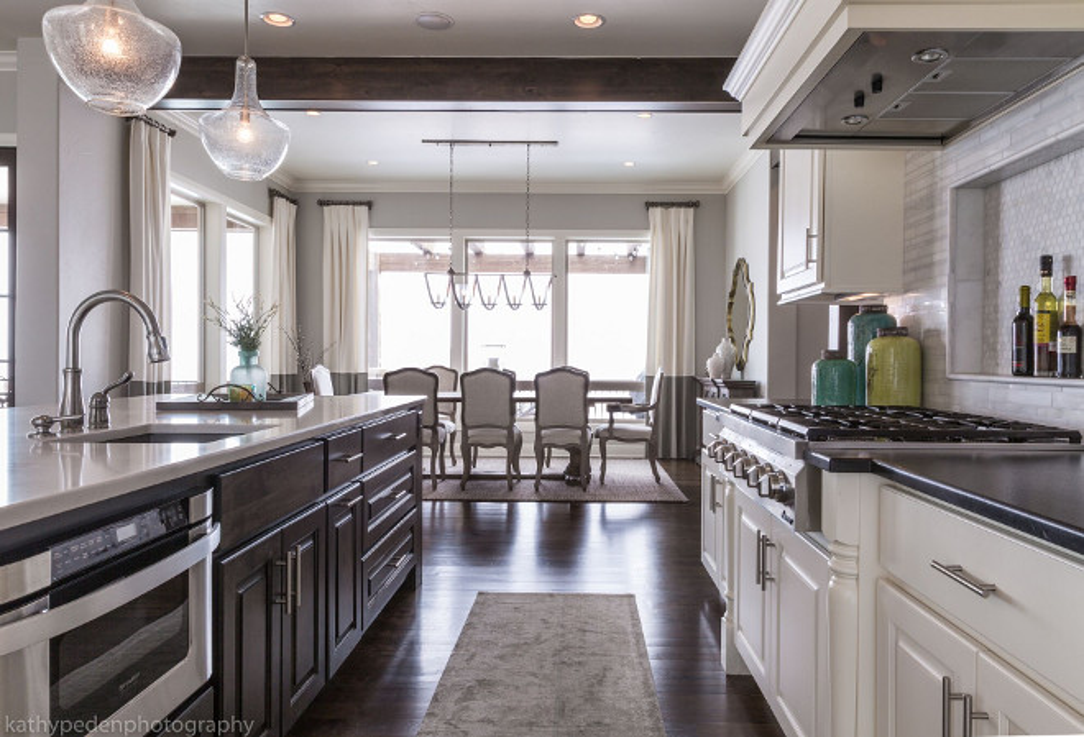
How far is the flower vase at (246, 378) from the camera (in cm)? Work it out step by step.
Edges: (256, 350), (256, 400)
Real size: about 19.7 cm
Apparent size = 400 - 350 = 50 px
Focal length: about 700 px
Depth = focal length * real size / apparent size = 700 * 19.7 / 50 = 275.8 cm
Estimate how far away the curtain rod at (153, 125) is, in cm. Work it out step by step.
Edges: (133, 116), (176, 135)
Real size: about 32.2 cm
Apparent size = sqrt((176 - 133)^2 + (135 - 116)^2) = 47 px
Depth = focal length * real size / apparent size = 700 * 32.2 / 47 = 479.6 cm
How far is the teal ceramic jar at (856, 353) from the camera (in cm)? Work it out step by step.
Edges: (891, 314), (856, 403)
Real size: about 36.4 cm
Apparent size = sqrt((891 - 856)^2 + (403 - 314)^2) = 96 px
Depth = focal length * real size / apparent size = 700 * 36.4 / 96 = 265.4 cm
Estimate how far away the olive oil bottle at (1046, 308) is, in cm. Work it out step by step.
Edges: (1046, 254), (1046, 377)
Real size: about 31.9 cm
Apparent size = 377 - 254 = 123 px
Depth = focal length * real size / apparent size = 700 * 31.9 / 123 = 181.5 cm
